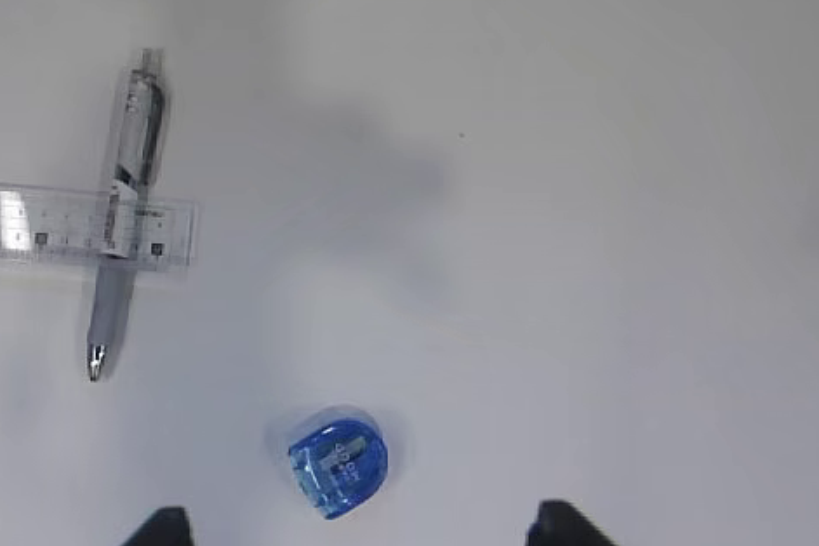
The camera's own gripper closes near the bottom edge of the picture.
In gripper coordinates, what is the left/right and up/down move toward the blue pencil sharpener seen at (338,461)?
0.4 cm to the left; 12.0 cm down.

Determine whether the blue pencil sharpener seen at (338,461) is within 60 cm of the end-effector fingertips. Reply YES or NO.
YES.

